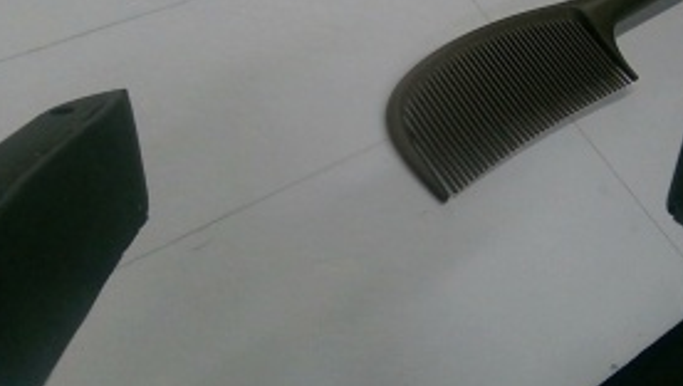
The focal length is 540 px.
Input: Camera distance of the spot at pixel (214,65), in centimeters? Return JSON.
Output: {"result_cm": 20.8}
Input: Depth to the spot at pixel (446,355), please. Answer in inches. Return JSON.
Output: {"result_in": 6.8}
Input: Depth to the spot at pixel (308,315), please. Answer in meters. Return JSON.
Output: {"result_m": 0.174}
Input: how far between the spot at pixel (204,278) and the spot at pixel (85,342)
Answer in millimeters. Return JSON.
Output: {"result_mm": 38}
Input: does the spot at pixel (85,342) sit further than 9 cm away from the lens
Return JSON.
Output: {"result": true}
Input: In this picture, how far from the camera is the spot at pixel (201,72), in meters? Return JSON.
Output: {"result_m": 0.207}
